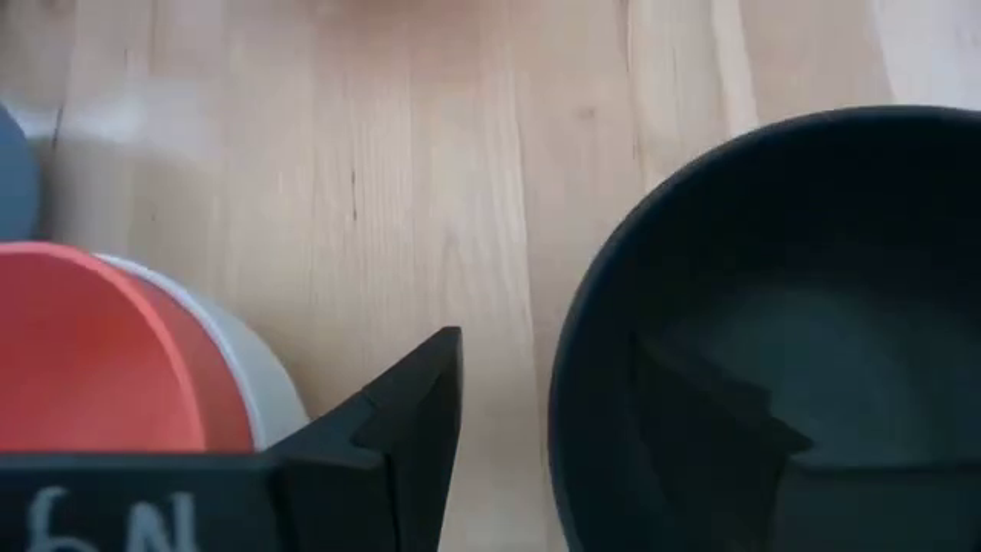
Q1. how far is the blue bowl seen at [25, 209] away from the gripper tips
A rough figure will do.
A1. 24 cm

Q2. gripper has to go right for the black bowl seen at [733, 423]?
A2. yes

